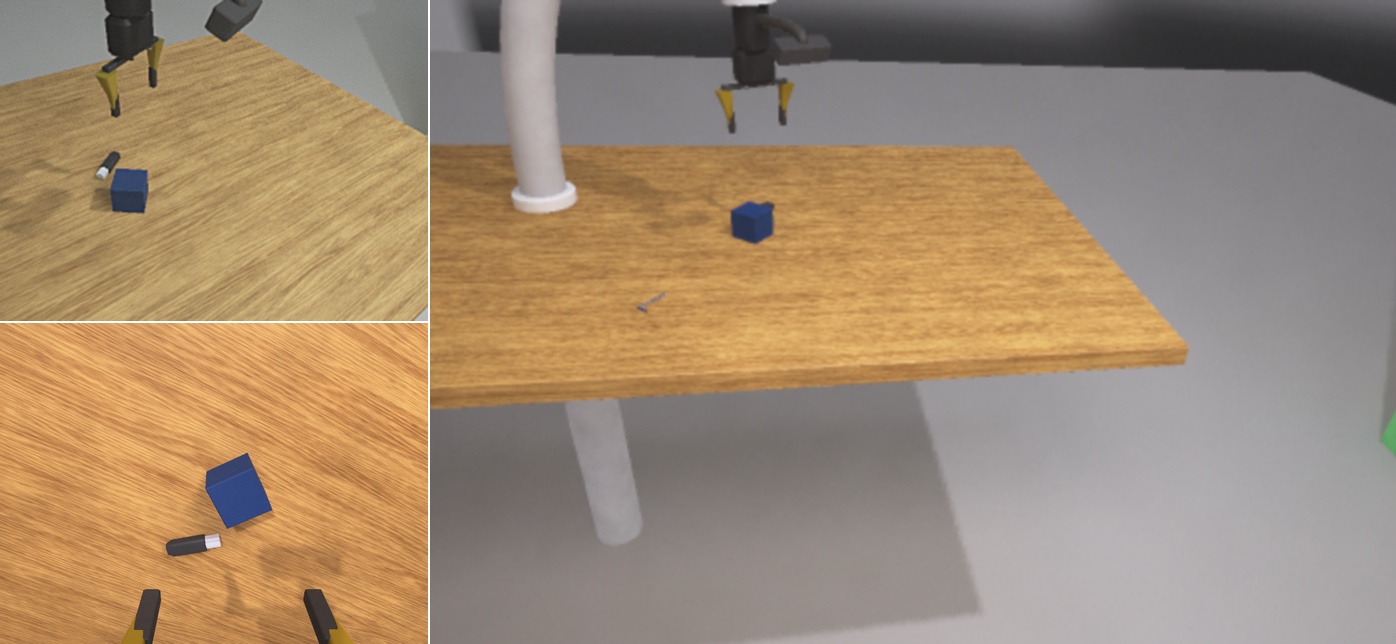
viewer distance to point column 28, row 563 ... 33 cm
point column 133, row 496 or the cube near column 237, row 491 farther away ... Point column 133, row 496
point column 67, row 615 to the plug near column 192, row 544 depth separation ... 5 cm
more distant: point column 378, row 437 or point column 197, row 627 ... Point column 197, row 627
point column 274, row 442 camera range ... 28 cm
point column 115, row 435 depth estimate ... 28 cm
